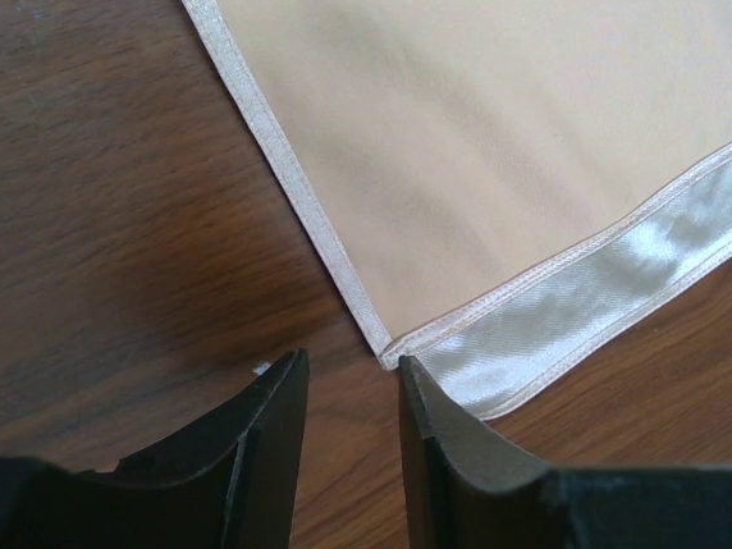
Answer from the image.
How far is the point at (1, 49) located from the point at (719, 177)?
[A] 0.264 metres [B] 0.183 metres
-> [A] 0.264 metres
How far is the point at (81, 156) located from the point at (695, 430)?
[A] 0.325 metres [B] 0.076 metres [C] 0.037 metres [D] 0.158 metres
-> [A] 0.325 metres
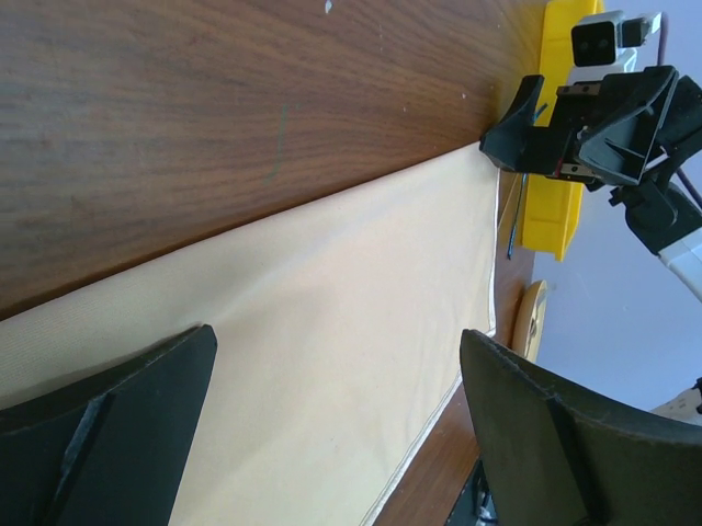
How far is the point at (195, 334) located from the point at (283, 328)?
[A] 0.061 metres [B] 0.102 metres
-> [A] 0.061 metres
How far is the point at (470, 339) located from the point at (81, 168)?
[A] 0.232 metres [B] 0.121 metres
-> [B] 0.121 metres
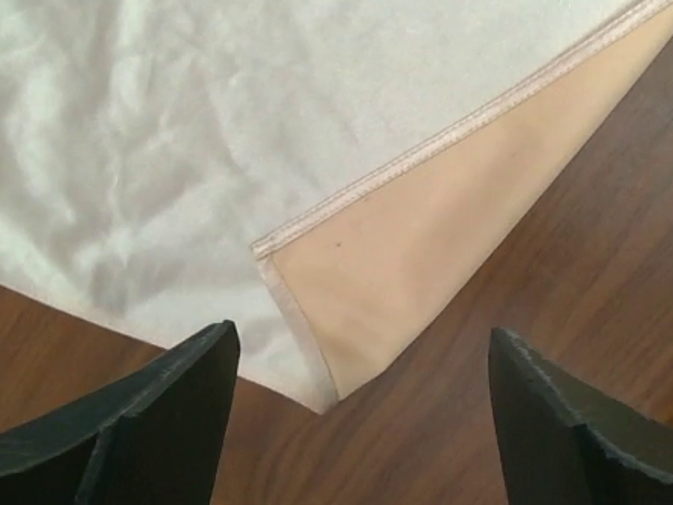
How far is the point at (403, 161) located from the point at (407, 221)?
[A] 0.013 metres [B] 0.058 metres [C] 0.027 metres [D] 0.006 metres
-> [C] 0.027 metres
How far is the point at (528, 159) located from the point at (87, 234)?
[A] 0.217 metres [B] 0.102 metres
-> [A] 0.217 metres
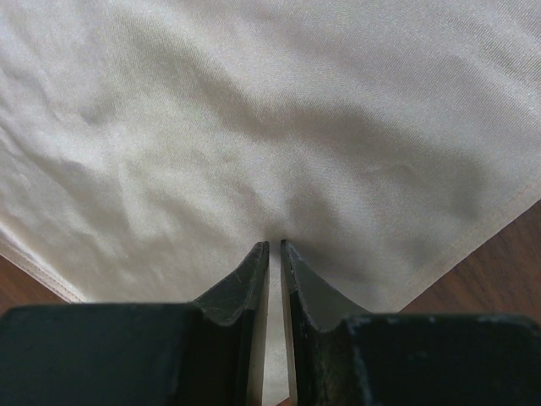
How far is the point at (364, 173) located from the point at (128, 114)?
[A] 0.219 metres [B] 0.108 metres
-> [B] 0.108 metres
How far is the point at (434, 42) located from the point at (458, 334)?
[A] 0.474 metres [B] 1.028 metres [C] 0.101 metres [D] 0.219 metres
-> [C] 0.101 metres
